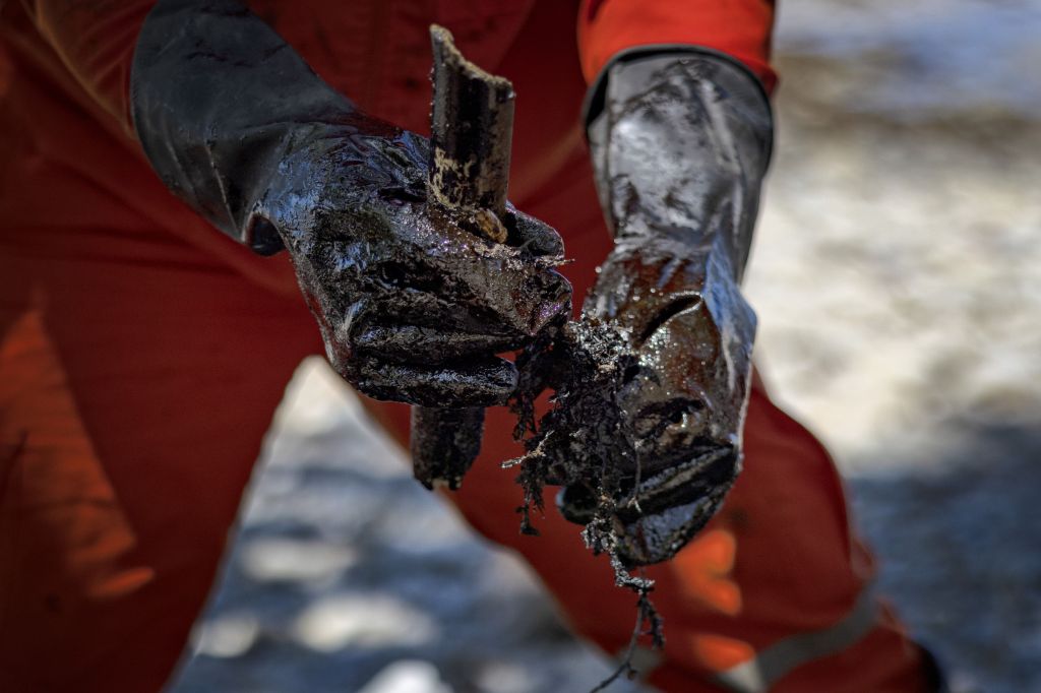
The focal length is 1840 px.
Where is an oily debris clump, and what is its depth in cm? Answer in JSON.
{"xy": [584, 447], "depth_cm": 93.8}
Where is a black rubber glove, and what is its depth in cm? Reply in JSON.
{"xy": [675, 280], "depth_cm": 96.2}
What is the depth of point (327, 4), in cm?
103.9
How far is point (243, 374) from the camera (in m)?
1.163
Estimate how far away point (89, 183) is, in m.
1.111
